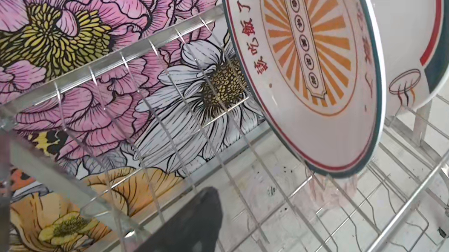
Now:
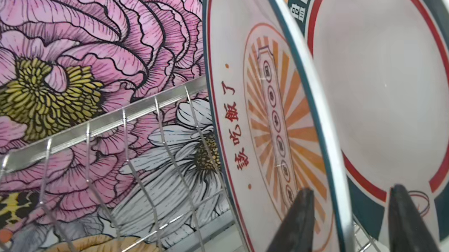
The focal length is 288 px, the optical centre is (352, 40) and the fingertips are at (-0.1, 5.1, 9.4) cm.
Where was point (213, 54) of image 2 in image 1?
out of view
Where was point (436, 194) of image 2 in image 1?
[425, 65]
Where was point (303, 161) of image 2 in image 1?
[329, 47]
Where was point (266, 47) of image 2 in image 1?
out of view
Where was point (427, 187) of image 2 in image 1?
[418, 64]
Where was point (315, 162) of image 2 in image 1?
[341, 45]
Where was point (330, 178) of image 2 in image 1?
[371, 35]
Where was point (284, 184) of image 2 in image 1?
[307, 72]
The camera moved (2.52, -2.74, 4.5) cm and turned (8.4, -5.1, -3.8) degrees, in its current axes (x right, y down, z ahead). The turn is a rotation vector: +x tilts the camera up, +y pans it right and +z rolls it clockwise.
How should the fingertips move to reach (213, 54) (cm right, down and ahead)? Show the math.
In image 1: out of view, so can't triangulate
Depth by eye ≈ 22.6 cm
Right of the camera = (x - centre x) · depth / focal length = (213 - 352) · 22.6 / 288 = -10.9 cm
Down from the camera = (y - centre y) · depth / focal length = (54 - 40) · 22.6 / 288 = 1.1 cm
From the fingertips = (right, down, depth) - fingertips = (-10.9, 1.1, 22.6) - (-0.1, 5.1, 9.4) = (-10.8, -4.0, 13.2) cm
Between the fingers? no
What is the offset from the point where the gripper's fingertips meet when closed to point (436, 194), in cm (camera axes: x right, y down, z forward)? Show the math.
In image 1: (425, 65)
Lens distortion: small, but non-square pixels can throw off triangulation
Depth by eye ≈ 15.9 cm
Right of the camera ≈ 4.6 cm
Down from the camera ≈ 8.0 cm
From the fingertips = (right, down, depth) - fingertips = (4.6, 8.0, 15.9) - (-0.1, 5.1, 9.4) = (4.7, 2.9, 6.5) cm
Between the fingers? no
